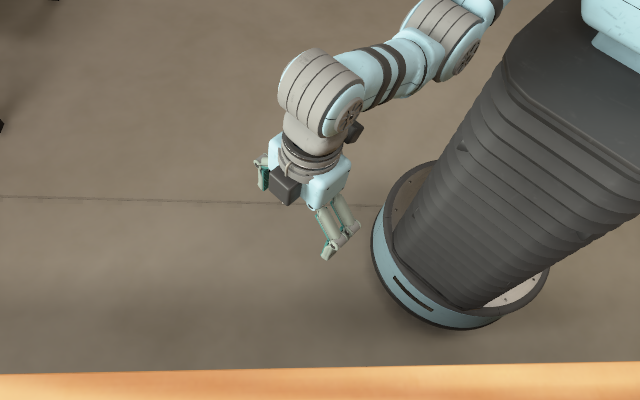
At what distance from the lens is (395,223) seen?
117.6 centimetres

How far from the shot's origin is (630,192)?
558 millimetres

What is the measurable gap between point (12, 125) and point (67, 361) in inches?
35.25

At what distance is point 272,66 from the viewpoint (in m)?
1.771

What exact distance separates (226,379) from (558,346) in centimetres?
128.6

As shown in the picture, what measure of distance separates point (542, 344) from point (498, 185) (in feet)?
2.810

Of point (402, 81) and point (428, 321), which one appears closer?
point (402, 81)

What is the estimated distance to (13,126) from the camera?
1.475 m

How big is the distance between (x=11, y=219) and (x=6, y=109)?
47.6 centimetres

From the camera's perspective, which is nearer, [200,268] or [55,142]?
[200,268]

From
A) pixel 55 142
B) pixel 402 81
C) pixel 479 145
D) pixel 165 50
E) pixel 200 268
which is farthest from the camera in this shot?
pixel 165 50

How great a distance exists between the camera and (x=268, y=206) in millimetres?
1432

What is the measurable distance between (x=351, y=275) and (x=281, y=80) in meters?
1.061

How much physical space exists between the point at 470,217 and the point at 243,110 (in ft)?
3.585

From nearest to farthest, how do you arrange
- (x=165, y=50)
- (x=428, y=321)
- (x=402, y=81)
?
1. (x=402, y=81)
2. (x=428, y=321)
3. (x=165, y=50)

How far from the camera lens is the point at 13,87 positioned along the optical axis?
156.0 cm

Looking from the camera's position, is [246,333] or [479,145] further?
[246,333]

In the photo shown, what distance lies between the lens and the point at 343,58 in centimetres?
38.1

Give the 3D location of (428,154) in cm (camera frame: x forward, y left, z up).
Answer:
(162.8, -43.1, 18.1)

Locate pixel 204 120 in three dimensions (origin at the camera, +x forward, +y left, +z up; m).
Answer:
(1.586, 0.447, 0.307)

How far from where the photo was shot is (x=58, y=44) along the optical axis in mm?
1694

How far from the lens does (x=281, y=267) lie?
1327 millimetres

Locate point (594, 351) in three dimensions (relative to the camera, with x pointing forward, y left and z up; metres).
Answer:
(1.307, -0.875, -0.483)
